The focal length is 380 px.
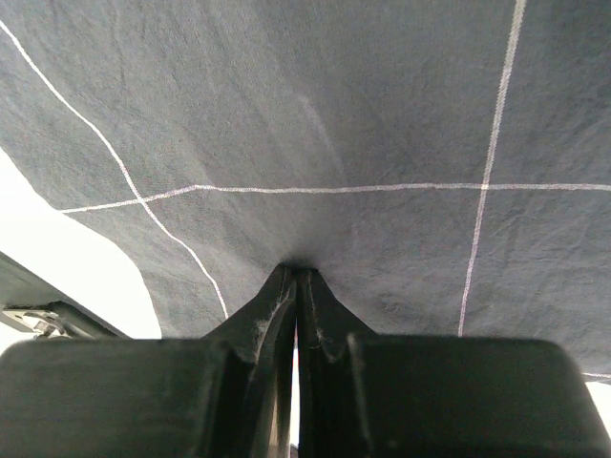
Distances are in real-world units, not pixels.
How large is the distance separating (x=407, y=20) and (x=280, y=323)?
0.066 metres

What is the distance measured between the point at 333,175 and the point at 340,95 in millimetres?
24

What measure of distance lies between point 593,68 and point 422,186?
41 millimetres

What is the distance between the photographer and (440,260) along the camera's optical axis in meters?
0.119

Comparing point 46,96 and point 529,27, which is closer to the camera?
point 529,27

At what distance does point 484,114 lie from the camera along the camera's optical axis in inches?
3.05

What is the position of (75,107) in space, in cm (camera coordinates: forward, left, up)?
(10.5, 6.5, 3.4)

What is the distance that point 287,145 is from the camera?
0.317 ft

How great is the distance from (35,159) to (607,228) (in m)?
0.175

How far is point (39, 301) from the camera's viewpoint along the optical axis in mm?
270

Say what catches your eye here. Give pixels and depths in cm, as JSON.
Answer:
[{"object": "mat", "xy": [382, 124], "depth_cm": 8.5}]

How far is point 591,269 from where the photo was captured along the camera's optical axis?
0.106m

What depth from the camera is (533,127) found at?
0.254ft

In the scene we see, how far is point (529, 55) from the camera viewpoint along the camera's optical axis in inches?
2.67

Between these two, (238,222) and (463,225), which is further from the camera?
(238,222)

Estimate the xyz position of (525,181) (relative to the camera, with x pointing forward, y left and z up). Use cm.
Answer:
(8.9, -5.3, 1.1)

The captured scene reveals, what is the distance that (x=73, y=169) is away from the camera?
5.02 inches

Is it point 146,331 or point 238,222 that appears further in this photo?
point 146,331
